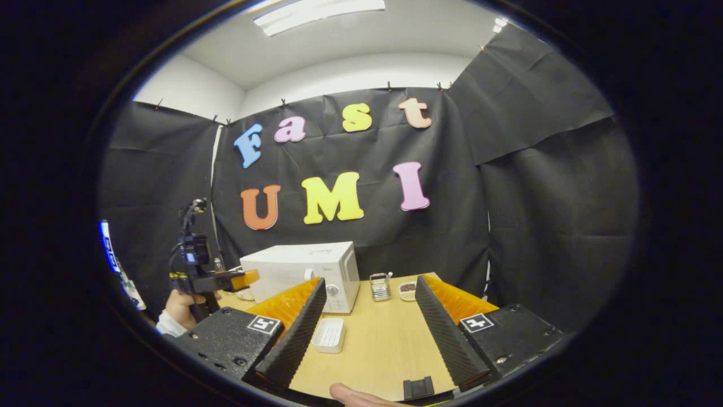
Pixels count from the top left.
Depth reading at pixel column 332, row 235? Tell me briefly. Answer: Roughly 100.3 cm.
Of pixel column 249, row 181 and pixel column 499, row 109, which has the smaller depth? Tell me briefly. Answer: Pixel column 499, row 109, it seems.
What distance is there between pixel column 249, row 181 and pixel column 332, row 235? Tell me briefly. Answer: Best guess: 69.6 cm.
What's the z-distance of pixel column 346, row 155 from the camera? Tell me briefly. Answer: Maybe 103.3 cm.
How far from the camera would you say pixel column 232, row 278 is? Tell me briefly. Answer: About 32.0 cm from the camera.
